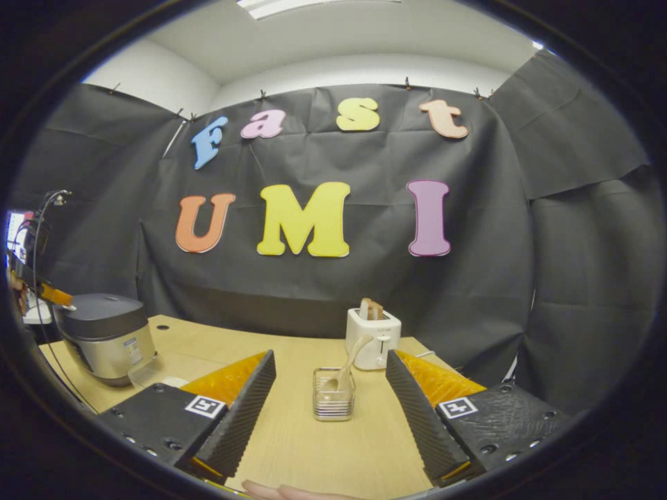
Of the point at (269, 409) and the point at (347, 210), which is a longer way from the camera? The point at (347, 210).
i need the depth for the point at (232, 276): 32.4 inches.
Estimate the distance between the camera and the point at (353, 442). 9.5 inches.
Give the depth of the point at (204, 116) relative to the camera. 40.0 inches.
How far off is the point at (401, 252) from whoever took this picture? 29.7 inches.
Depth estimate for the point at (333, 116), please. 34.1 inches.
